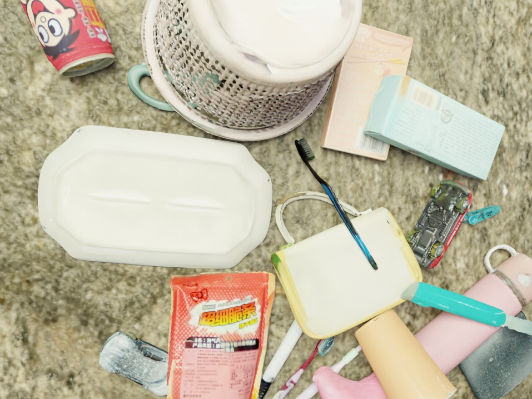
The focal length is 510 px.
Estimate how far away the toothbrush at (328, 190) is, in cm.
62.3
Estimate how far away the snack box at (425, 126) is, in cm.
63.5
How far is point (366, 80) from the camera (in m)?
0.63
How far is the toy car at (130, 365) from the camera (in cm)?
61.4
